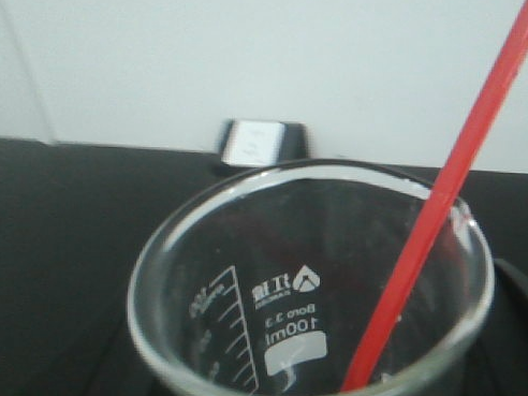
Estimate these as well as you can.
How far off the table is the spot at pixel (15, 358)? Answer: 0.0 centimetres.
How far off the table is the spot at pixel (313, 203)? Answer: 35.4 centimetres.
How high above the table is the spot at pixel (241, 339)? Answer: 32.7 centimetres.
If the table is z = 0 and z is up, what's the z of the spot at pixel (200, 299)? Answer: 34.4 centimetres.
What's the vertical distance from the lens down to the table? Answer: 42.0 centimetres.
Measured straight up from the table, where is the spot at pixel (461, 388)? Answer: 34.5 centimetres.
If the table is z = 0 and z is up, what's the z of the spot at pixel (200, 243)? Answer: 35.5 centimetres.
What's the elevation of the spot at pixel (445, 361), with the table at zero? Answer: 35.5 centimetres.
